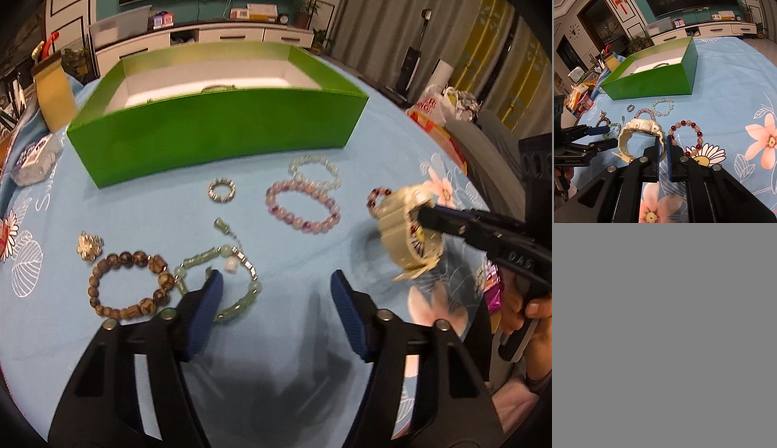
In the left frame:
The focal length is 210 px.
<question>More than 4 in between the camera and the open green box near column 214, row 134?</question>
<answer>yes</answer>
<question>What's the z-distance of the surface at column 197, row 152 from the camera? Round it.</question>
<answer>17 cm</answer>
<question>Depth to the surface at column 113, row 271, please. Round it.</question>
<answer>12 cm</answer>
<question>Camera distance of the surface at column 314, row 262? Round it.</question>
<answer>15 cm</answer>
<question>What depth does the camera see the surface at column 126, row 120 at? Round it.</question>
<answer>11 cm</answer>
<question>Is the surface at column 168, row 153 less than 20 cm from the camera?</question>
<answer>yes</answer>
